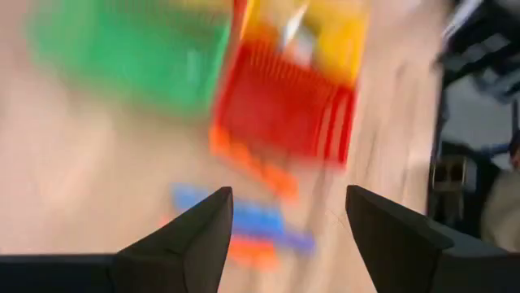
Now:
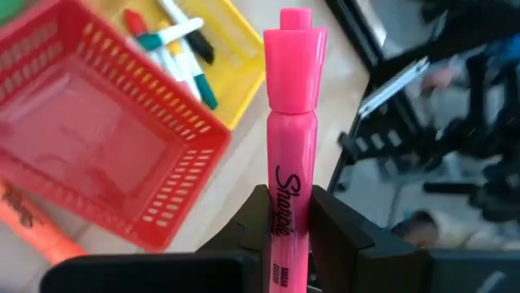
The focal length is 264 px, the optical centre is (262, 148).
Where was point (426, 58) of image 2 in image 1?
out of view
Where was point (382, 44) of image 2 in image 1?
out of view
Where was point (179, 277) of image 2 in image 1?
on the gripper
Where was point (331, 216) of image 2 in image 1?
on the gripper
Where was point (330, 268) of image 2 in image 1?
on the gripper
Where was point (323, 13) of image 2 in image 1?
out of view
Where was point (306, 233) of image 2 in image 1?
on the gripper
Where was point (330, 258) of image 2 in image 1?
on the gripper
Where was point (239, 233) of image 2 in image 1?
on the gripper
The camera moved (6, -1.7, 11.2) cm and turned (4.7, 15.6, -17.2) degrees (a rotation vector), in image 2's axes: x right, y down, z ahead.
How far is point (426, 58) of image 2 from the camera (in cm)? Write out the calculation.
In image 1: out of view, so can't triangulate
Depth by eye: about 49.6 cm
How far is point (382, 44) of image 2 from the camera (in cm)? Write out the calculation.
In image 1: out of view, so can't triangulate
Depth by eye: about 57.4 cm
